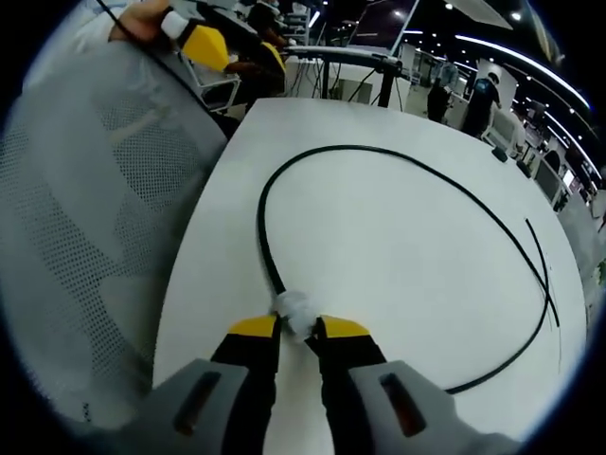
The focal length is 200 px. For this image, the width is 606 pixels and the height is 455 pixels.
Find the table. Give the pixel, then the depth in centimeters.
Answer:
[407, 285], 14.2 centimeters

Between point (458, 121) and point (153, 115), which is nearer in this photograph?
point (153, 115)

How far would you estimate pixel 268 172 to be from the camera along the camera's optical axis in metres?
0.222

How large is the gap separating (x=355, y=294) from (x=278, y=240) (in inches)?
2.97

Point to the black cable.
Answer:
(262,223)

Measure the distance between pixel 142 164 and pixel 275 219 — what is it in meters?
0.154

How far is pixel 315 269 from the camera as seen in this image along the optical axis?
5.90 inches

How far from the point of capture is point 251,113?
1.154 feet

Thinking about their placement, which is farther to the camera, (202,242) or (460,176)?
(460,176)

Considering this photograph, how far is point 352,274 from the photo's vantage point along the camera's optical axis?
14.8cm

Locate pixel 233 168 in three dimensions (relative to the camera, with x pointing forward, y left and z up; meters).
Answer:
(0.227, 0.085, 0.074)

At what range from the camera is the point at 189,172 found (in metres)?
0.210

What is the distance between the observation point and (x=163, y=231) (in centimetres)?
16.7

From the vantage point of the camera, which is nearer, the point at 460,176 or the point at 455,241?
the point at 455,241

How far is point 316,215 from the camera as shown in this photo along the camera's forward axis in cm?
18.4

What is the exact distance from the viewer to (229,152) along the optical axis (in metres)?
0.251

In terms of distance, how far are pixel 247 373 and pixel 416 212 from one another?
212 millimetres

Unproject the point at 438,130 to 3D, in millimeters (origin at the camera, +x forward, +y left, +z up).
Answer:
(403, -373, 268)

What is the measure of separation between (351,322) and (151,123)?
265 millimetres
